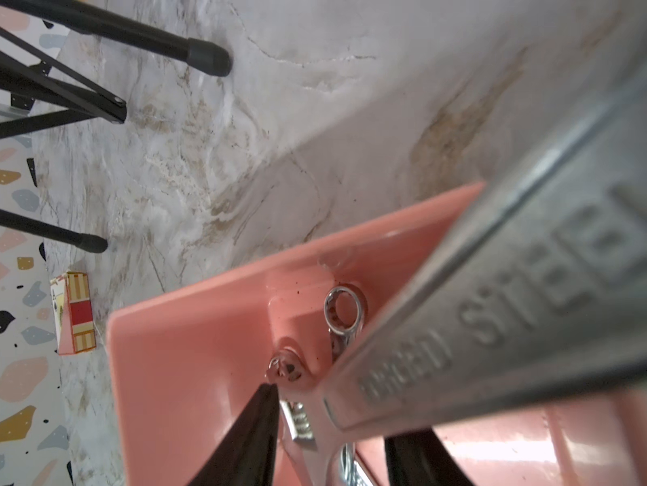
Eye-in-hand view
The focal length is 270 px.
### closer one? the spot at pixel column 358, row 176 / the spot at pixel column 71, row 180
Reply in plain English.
The spot at pixel column 358, row 176, it seems.

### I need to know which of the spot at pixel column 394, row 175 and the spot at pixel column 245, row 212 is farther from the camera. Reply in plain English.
The spot at pixel column 245, row 212 sits farther back.

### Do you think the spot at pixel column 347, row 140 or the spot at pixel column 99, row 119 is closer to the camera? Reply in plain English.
The spot at pixel column 347, row 140 is nearer the lens.

